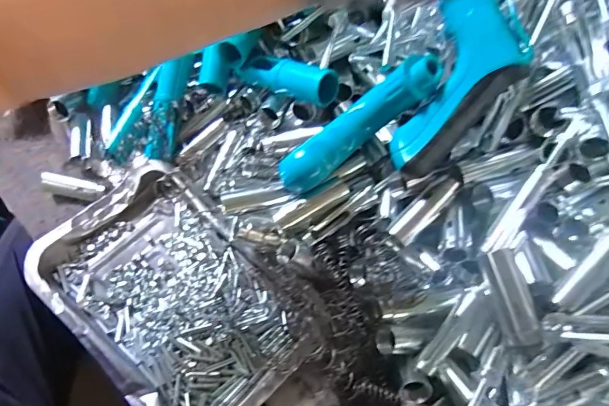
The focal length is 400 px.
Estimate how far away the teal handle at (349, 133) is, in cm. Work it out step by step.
Opposite edges: (283, 186), (438, 62)
Physical span ~ 16.6 cm
Span in the image = sqrt((438 - 283)**2 + (186 - 62)**2) = 198 px
Distance = focal length * physical span / span in the image = 400 * 16.6 / 198 = 33.5 cm
